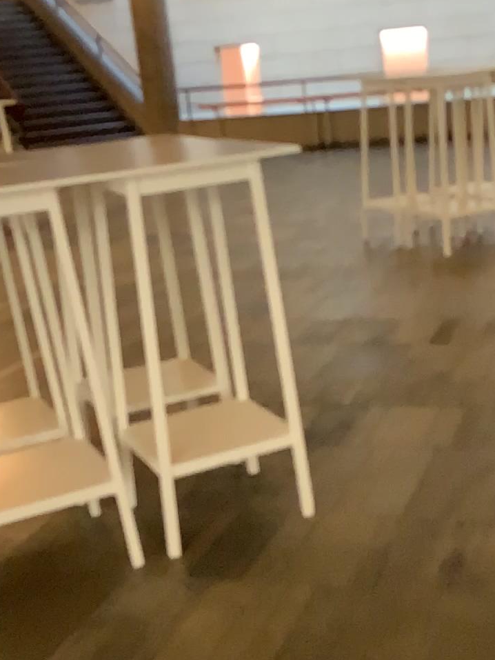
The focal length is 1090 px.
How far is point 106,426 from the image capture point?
11.5 feet

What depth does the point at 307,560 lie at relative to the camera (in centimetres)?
319

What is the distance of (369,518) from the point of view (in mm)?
3428

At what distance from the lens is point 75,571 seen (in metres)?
3.27

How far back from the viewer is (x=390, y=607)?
2.88 metres

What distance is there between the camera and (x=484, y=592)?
289 cm

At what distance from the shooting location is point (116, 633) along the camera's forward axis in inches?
114

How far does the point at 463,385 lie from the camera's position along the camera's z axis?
460 cm

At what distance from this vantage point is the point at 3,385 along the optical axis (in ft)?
14.7
